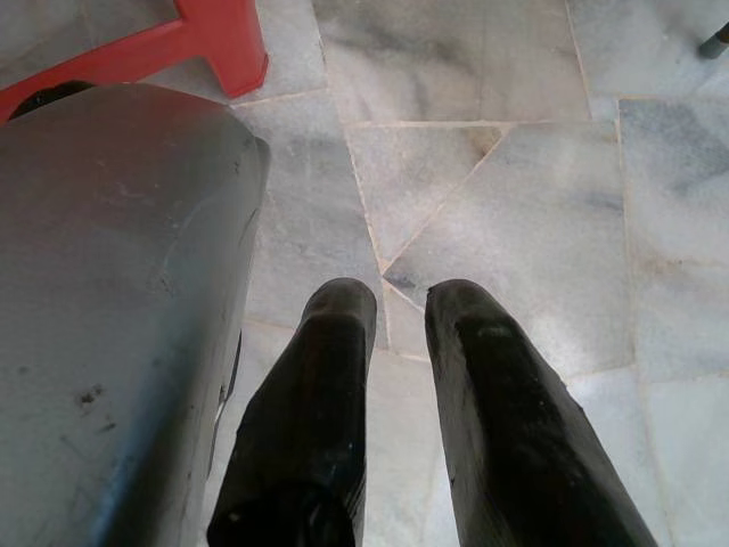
Q1. From the camera, how far is point (x=654, y=345) in centimetres? A rough figure will do.
A1. 59 centimeters

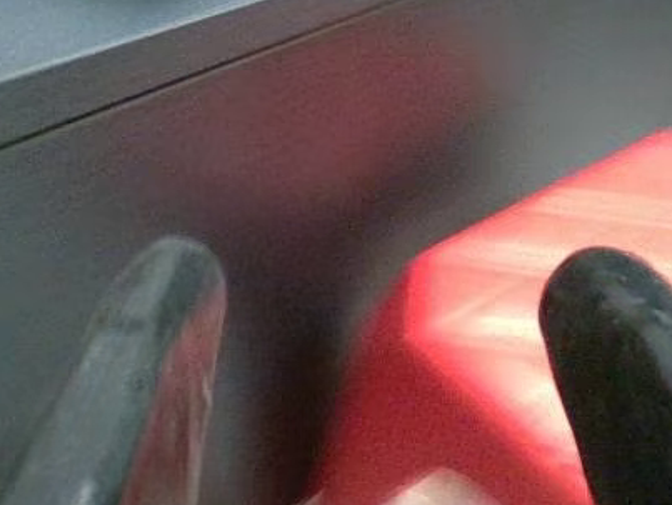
Q2. From the camera, how far is point (x=124, y=62) in centimetres? A rough figure will do.
A2. 18 centimeters

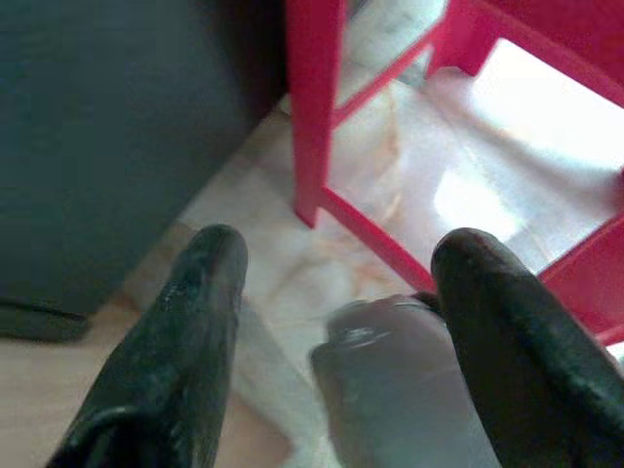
Q3. From the camera, how far is point (x=559, y=214) in centimetres? A rough figure will do.
A3. 56 centimeters

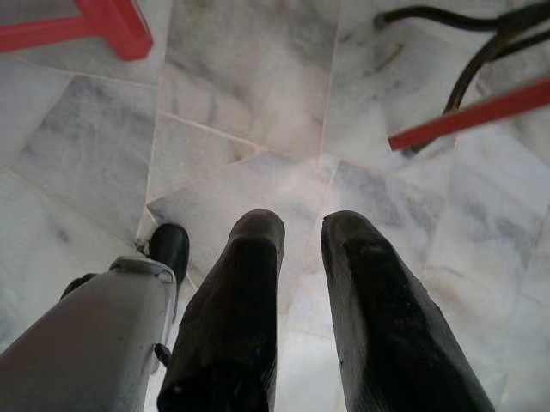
Q4. From the camera, how far is point (x=92, y=251) in centimetres? A rough figure will do.
A4. 62 centimeters

